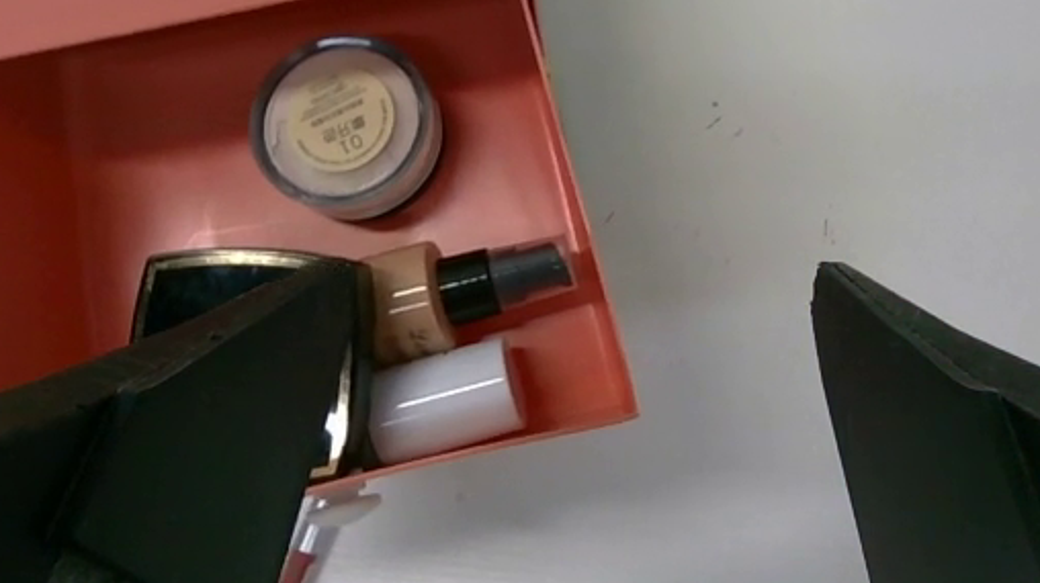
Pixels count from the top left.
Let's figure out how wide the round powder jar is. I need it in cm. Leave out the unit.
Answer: 6.6
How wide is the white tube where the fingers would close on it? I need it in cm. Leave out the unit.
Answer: 2.9
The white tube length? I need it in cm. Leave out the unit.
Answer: 4.5
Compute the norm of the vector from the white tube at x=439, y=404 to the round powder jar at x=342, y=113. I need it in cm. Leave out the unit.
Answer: 10.4
